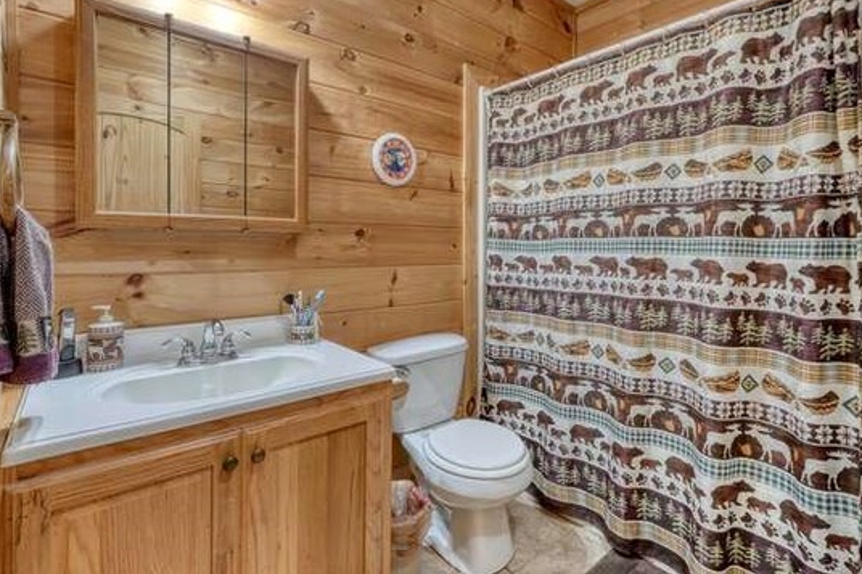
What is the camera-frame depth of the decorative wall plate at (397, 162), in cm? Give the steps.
Edge pixels: (394, 132), (394, 187)
Actual size across the line of sight ≈ 23.0 cm
Size in pixels = 187 - 132 = 55 px
Focal length ≈ 480 px
Distance from the camera = focal length × actual size / size in pixels = 480 × 23.0 / 55 = 200.7 cm
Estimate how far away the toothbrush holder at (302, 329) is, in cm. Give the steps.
Edge pixels: (288, 329), (320, 329)
Actual size across the line of sight ≈ 11.0 cm
Size in pixels = 320 - 288 = 32 px
Distance from the camera = focal length × actual size / size in pixels = 480 × 11.0 / 32 = 165.0 cm
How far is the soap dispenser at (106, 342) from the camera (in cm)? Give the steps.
Edge pixels: (104, 305), (103, 371)
Actual size across the line of sight ≈ 18.0 cm
Size in pixels = √((104 - 103)² + (371 - 305)²) = 66 px
Distance from the camera = focal length × actual size / size in pixels = 480 × 18.0 / 66 = 130.9 cm
